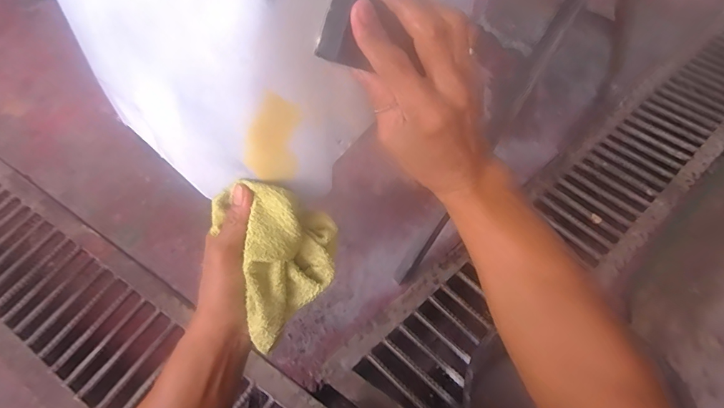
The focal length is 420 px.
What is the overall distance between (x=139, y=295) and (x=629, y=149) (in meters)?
1.416

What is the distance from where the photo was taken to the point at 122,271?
3.524 feet

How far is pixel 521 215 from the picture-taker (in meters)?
0.317

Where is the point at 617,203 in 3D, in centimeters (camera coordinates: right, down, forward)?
(69.6, -0.1, 115.3)

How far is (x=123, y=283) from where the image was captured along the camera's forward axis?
3.397 feet

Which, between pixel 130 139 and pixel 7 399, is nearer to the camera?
pixel 7 399

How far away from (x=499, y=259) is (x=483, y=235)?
2.2 cm

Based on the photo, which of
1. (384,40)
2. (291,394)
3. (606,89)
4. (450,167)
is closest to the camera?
(384,40)

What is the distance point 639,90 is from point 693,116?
0.599ft

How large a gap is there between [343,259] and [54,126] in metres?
1.032

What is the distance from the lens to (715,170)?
4.024ft

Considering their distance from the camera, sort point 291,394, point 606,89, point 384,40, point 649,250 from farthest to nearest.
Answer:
point 606,89 > point 649,250 > point 291,394 > point 384,40

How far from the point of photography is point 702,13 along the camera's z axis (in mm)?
1747

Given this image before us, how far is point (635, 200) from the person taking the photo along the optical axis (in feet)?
3.792

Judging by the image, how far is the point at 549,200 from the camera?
117.1 cm

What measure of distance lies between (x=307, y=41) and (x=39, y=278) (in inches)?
45.71

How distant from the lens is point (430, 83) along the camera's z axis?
28.5 centimetres

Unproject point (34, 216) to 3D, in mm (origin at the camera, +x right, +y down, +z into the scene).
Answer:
(-918, 35, 1188)

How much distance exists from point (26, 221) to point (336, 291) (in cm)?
91.2

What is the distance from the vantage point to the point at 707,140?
1293mm

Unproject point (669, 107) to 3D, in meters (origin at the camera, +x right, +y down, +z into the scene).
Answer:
(1.020, -0.319, 1.403)

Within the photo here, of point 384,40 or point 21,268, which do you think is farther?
point 21,268

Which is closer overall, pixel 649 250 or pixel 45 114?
pixel 649 250
